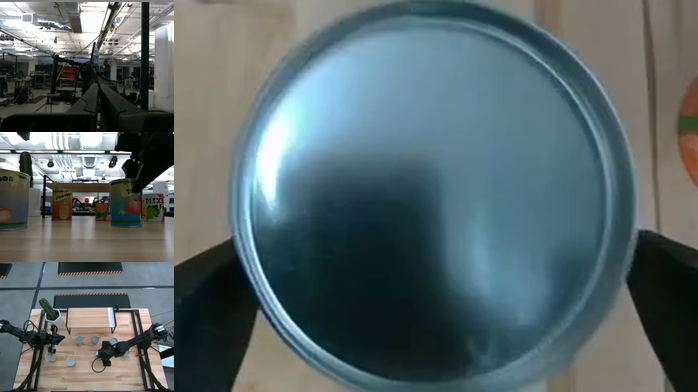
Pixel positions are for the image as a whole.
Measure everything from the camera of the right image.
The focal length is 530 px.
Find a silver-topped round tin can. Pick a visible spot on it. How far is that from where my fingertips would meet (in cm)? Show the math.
Where the fingertips would meet: at (460, 264), depth ≈ 10.9 cm
Silver-topped round tin can: at (432, 199), depth ≈ 9.3 cm
Ahead = object depth − fingertip depth = 9.3 − 10.9 = -1.6 cm
Right of the fingertips ≈ -0.6 cm
Down from the fingertips ≈ -1.4 cm
Distance = √(ahead² + right² + down²) = √((-1.6)² + (-0.6)² + (-1.4)²) = 2.2 cm
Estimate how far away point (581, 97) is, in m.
0.096
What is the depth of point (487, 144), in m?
0.095
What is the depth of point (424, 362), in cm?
9.0
